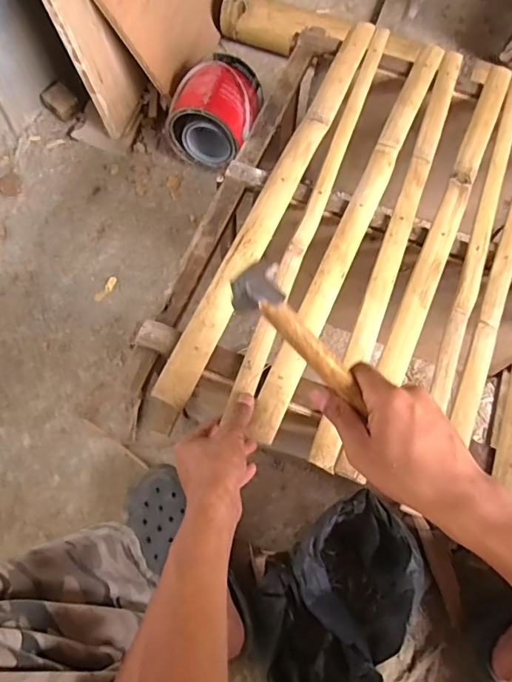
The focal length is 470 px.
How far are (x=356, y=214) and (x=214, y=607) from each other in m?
0.47

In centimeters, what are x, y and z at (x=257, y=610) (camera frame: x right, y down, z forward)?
(0.3, 38.2, 66.2)

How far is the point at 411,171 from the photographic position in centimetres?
64.3

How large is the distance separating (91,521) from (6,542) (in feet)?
0.40

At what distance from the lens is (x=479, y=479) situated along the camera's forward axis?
1.035ft

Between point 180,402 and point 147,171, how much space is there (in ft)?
2.13

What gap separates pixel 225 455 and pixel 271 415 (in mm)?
86

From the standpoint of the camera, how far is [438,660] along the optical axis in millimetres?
673

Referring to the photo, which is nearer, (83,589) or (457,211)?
(83,589)

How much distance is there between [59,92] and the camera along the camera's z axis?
1.00m

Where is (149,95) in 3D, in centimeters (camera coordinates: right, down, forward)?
(-23.2, -53.8, 102.4)

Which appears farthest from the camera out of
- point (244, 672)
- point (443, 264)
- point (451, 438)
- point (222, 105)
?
point (222, 105)

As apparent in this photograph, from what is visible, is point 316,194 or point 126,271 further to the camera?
point 126,271

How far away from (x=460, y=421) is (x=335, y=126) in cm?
43.4

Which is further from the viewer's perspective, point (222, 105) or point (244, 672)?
point (222, 105)

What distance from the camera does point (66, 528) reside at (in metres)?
0.71

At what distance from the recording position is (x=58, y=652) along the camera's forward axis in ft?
0.99

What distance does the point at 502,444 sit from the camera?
49.8 centimetres

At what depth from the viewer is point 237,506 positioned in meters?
0.42

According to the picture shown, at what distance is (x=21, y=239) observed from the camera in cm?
90.2

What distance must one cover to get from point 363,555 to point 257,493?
181mm

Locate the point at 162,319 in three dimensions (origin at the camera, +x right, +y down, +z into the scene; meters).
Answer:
(-0.112, -0.026, 0.558)

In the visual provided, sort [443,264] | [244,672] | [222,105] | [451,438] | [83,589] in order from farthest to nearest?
1. [222,105]
2. [244,672]
3. [443,264]
4. [83,589]
5. [451,438]
